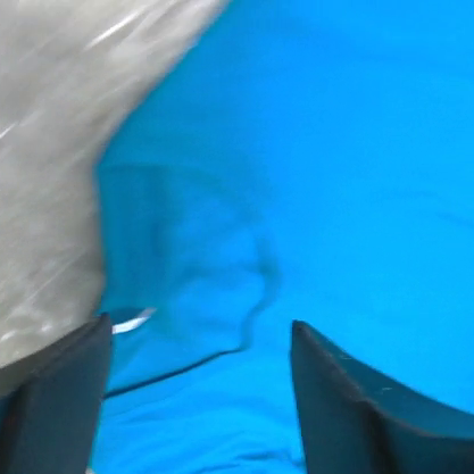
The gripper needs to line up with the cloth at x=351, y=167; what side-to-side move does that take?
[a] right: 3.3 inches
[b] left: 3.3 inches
[a]
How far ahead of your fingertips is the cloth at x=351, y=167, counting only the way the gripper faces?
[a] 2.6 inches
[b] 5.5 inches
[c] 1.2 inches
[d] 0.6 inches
[b]
